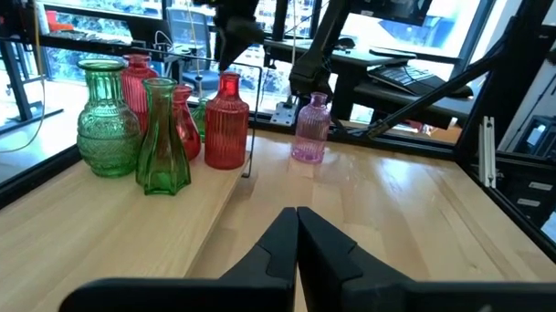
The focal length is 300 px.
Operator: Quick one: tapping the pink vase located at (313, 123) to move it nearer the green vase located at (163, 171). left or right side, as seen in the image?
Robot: right
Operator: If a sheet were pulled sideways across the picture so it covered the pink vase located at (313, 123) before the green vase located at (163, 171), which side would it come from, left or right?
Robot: right
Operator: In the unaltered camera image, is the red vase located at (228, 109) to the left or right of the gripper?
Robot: left
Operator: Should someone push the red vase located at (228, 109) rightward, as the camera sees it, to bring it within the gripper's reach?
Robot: yes
